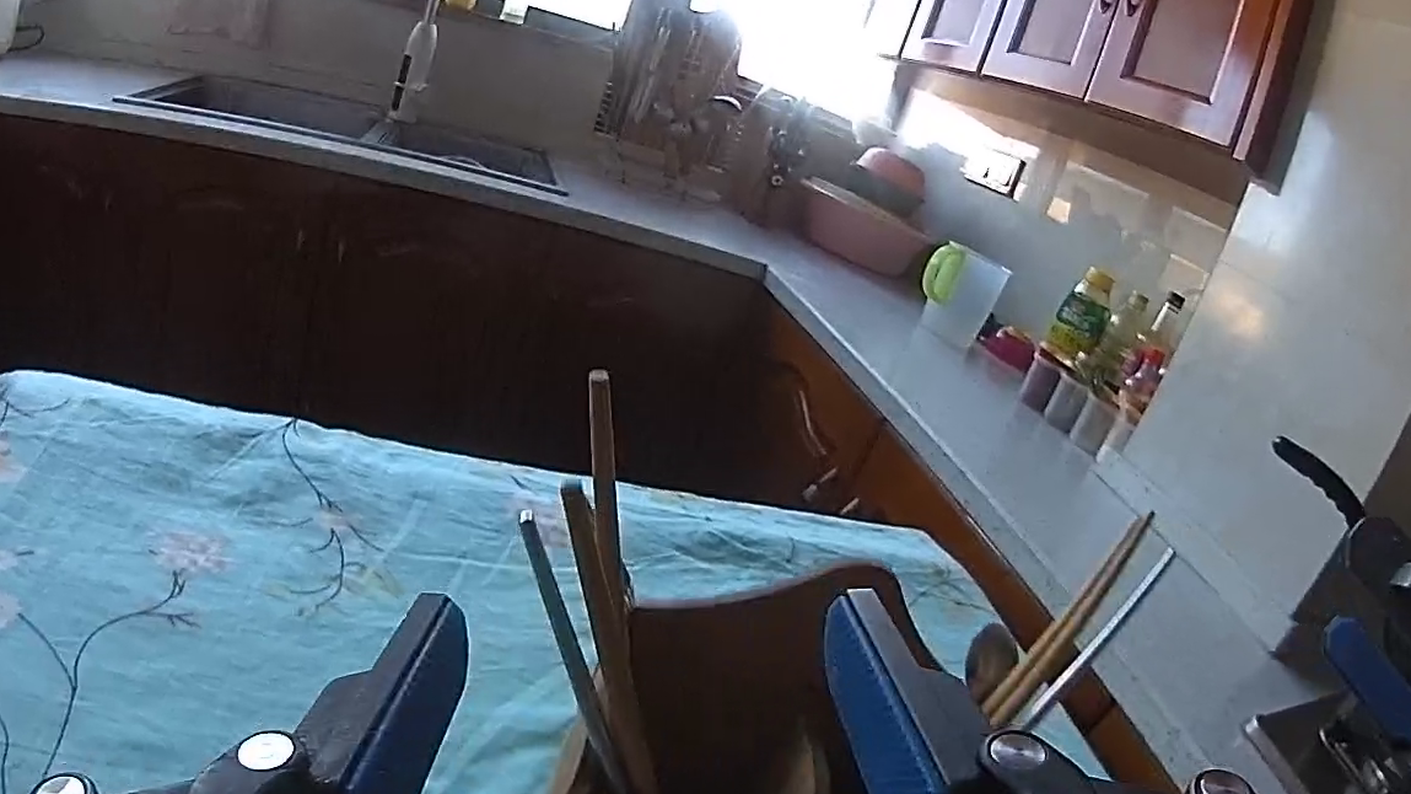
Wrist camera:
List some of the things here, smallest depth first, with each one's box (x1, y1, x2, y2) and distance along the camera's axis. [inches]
1. wooden chopstick: [982, 511, 1154, 726]; 8.9 in
2. black double sink: [115, 75, 564, 193]; 50.6 in

